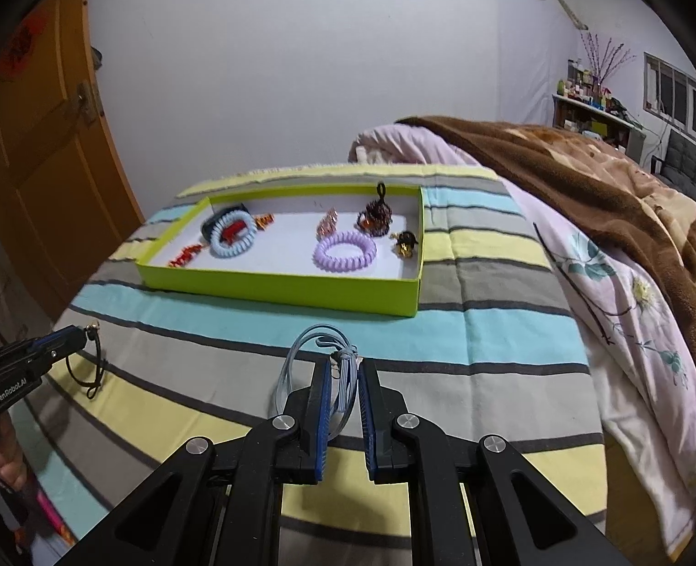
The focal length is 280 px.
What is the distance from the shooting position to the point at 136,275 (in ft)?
0.90

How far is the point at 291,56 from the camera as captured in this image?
0.92m

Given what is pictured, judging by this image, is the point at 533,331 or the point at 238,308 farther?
the point at 238,308

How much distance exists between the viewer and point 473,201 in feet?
0.99

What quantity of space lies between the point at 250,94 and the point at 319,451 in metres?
1.34

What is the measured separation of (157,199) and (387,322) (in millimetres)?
1426

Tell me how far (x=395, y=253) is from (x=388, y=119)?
130.4cm

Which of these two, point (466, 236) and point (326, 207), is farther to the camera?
point (326, 207)

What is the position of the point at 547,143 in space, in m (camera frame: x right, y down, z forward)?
(0.590, -0.422, 0.603)

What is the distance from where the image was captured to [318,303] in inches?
7.84

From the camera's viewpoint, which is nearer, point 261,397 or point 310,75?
point 261,397

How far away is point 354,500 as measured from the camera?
10.7cm

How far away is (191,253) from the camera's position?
276mm

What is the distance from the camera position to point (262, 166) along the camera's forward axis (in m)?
1.23

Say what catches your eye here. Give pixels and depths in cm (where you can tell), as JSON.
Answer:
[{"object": "floral pink quilt", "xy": [619, 287]}, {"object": "brown blanket", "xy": [595, 181]}, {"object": "lilac spiral band", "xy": [344, 251]}, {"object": "pale blue spiral band", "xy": [232, 248]}, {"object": "cluttered shelf", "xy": [591, 104]}, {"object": "lime-green tray", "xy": [271, 284], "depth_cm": 19.6}]

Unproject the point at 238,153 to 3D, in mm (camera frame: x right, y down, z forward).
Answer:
(-503, -610, 1147)

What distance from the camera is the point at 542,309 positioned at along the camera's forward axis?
17.5 cm

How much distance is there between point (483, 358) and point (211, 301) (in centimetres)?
21.6
